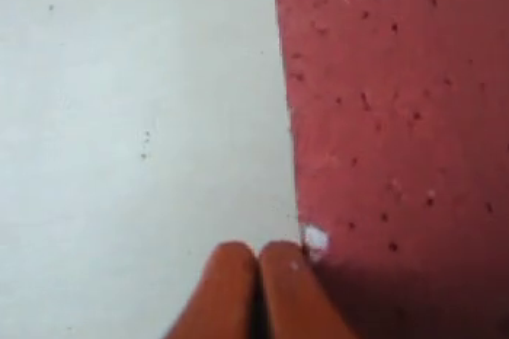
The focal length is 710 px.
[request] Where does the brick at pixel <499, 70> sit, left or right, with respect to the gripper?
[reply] right
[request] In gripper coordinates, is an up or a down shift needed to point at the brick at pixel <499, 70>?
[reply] up
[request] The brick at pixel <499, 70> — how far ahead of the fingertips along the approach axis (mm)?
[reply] 6 millimeters
